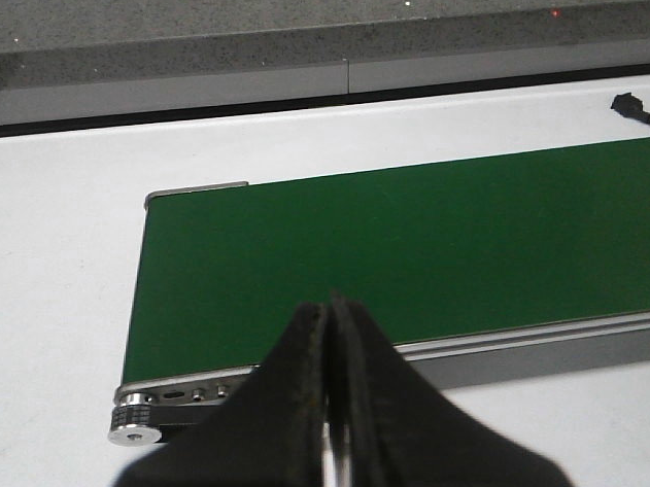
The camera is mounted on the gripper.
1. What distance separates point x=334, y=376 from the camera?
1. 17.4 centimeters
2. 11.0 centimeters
2. 11.0 centimeters
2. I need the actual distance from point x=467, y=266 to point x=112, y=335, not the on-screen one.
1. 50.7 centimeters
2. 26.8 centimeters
2. 26.8 centimeters
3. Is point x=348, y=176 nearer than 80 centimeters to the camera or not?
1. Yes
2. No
1. Yes
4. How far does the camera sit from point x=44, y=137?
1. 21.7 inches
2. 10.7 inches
1. 21.7 inches
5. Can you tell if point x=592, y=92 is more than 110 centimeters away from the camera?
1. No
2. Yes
1. No
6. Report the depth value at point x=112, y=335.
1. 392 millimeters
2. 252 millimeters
1. 392 millimeters
